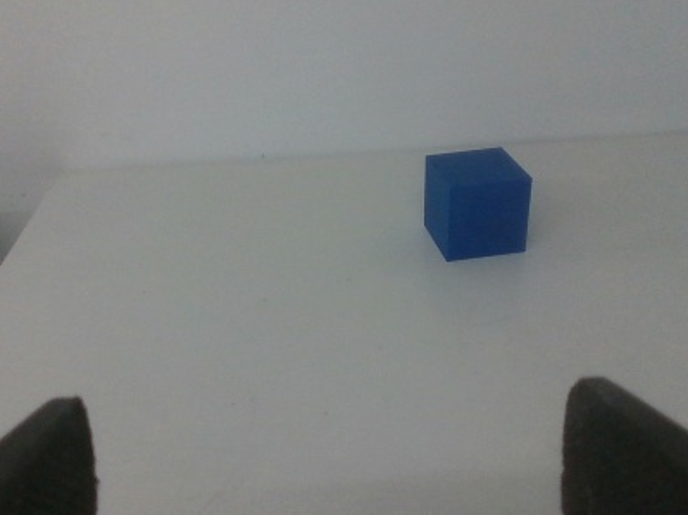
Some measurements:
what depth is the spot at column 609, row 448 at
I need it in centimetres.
~10.4 cm.

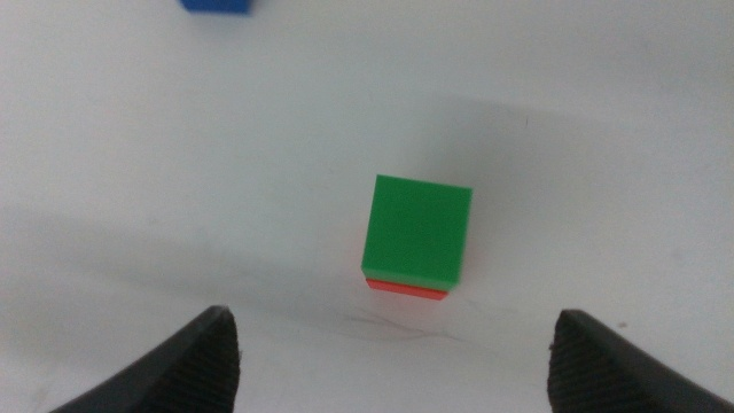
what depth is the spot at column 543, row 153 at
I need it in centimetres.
~38.1 cm.

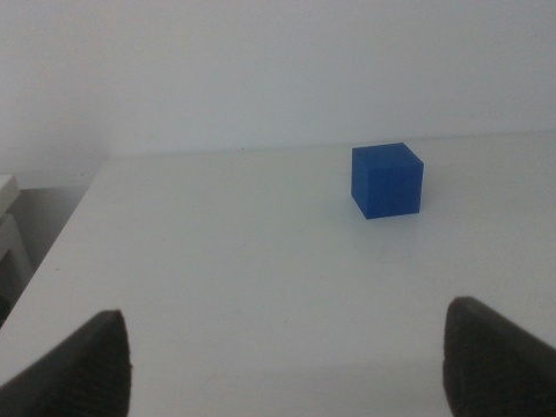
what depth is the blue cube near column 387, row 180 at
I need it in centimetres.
~46.7 cm.

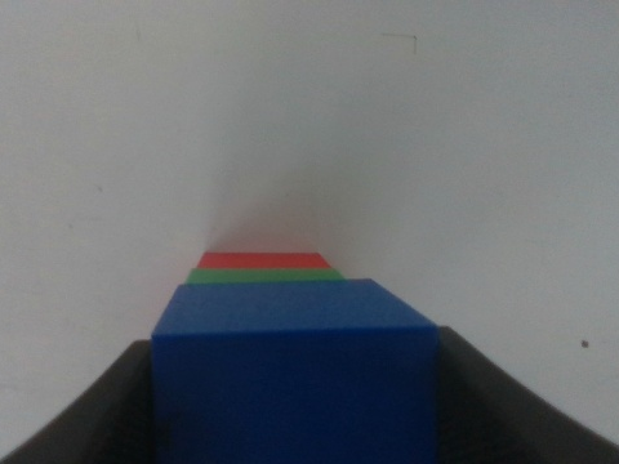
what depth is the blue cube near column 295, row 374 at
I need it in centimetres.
~10.9 cm.

